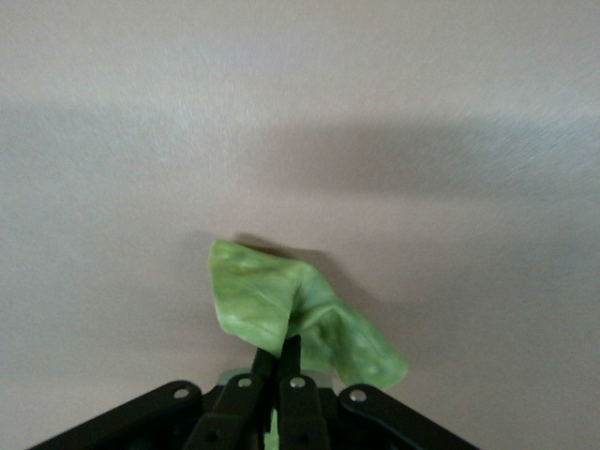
**Check whether the distance from the camera to the spot at (54, 76) exceeds 3.1 inches. (yes/no)**
Yes

**Tell me the distance between the spot at (545, 146) and the spot at (520, 287).**
2.5 inches

**What's the depth of the spot at (224, 148) in this frame?**
6.3 inches

**Please report the distance between the lens and the spot at (397, 378).**
6.5 inches

